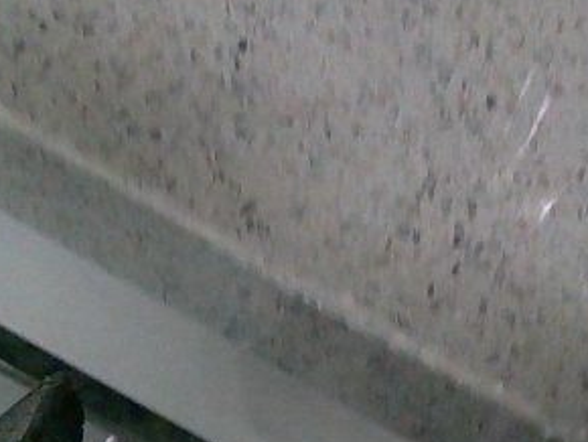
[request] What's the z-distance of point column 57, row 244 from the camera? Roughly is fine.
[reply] It's 0.17 meters away.
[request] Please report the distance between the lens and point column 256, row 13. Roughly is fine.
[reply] It's roughly 0.17 meters from the lens.
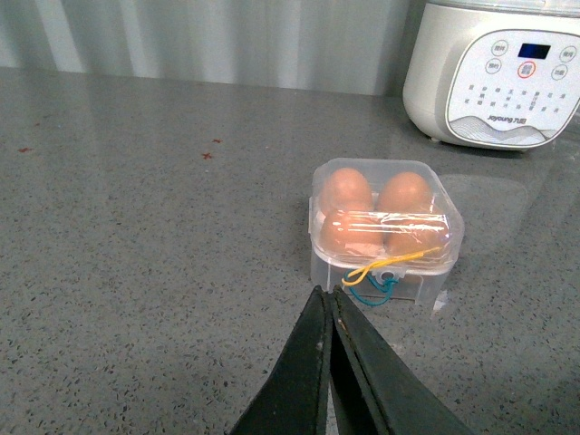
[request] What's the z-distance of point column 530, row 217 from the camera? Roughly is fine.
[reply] It's 0.36 meters away.
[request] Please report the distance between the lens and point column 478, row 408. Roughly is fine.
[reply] It's roughly 0.19 meters from the lens.
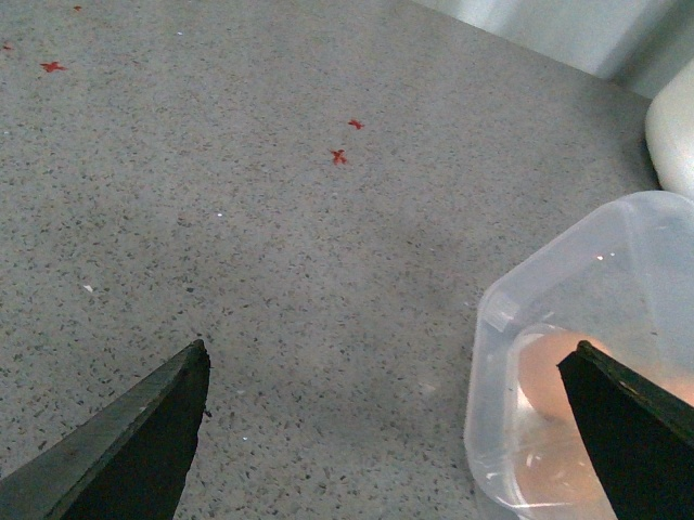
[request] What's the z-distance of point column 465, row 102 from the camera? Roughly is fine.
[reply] It's 0.42 meters away.
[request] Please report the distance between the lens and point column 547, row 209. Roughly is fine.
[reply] It's roughly 0.34 meters from the lens.
